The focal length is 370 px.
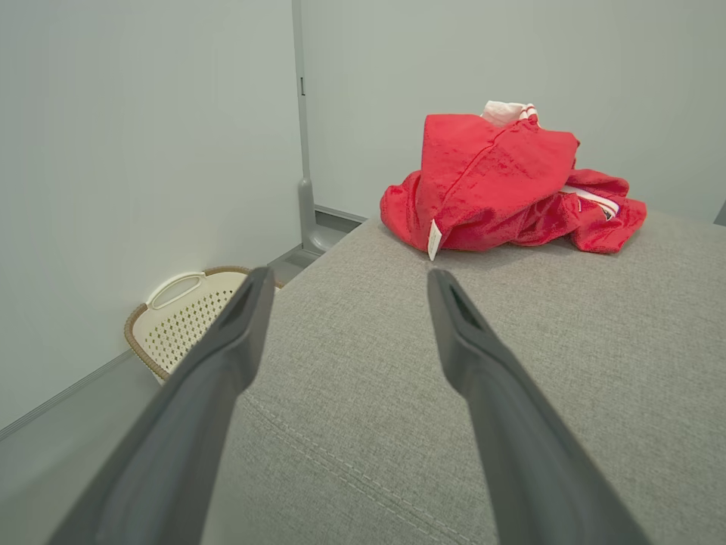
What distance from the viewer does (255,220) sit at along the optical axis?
0.760 m

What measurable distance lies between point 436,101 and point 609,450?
784 mm

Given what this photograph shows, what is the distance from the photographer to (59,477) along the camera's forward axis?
1.657ft

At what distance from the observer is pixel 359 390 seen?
25.3 cm

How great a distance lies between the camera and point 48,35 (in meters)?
0.388

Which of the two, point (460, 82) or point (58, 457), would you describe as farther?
point (460, 82)

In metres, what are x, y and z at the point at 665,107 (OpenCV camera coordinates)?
(0.535, -0.292, 0.656)

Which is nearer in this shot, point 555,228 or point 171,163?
point 555,228

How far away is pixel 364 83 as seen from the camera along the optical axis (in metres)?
0.886

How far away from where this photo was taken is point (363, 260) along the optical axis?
373 mm

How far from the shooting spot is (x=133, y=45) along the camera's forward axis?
0.470m

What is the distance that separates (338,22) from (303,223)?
482 millimetres

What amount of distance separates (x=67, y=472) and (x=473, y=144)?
0.704 metres

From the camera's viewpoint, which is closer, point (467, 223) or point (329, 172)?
point (467, 223)

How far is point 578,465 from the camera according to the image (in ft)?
0.191

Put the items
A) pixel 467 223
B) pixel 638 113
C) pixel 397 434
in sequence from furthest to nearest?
pixel 638 113 > pixel 467 223 > pixel 397 434

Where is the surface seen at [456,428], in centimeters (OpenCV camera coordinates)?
(5.7, 9.5, 23.2)

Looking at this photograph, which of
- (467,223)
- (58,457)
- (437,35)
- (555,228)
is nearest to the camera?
(467,223)

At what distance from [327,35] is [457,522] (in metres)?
0.984

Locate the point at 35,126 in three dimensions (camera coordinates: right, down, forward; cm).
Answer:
(-39.9, -17.8, 40.8)

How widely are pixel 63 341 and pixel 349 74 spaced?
814 mm

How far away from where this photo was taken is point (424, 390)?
0.251m

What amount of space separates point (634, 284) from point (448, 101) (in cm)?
63.3
